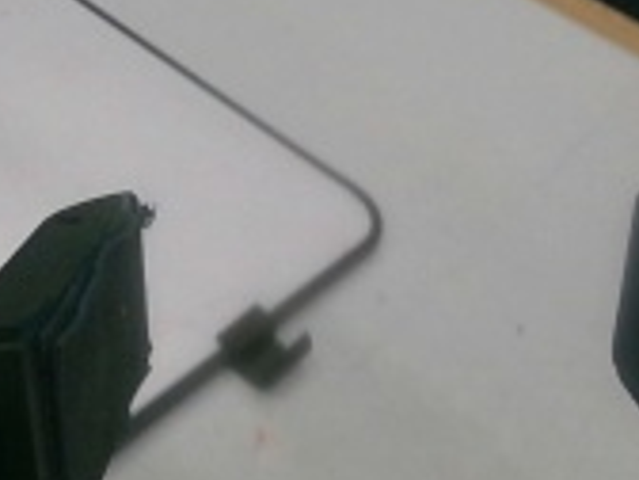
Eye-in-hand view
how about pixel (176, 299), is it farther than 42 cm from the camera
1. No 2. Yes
1
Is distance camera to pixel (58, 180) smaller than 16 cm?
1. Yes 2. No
2
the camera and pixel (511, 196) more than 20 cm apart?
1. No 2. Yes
2
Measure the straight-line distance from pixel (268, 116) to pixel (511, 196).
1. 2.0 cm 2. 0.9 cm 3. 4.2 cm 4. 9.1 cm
4
